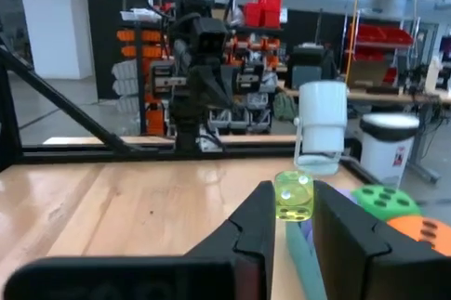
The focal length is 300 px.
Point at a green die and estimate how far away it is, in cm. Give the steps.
Position in the image: (383, 201)
Edge pixels: (356, 200), (417, 206)
Apparent span = sqrt((417 - 356)^2 + (206 - 200)^2) = 61 px
Physical span: about 7.5 cm
Depth = focal length * physical span / apparent span = 300 * 7.5 / 61 = 36.9 cm
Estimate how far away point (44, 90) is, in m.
0.60
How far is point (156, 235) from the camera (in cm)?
43.1
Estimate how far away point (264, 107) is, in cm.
231.4
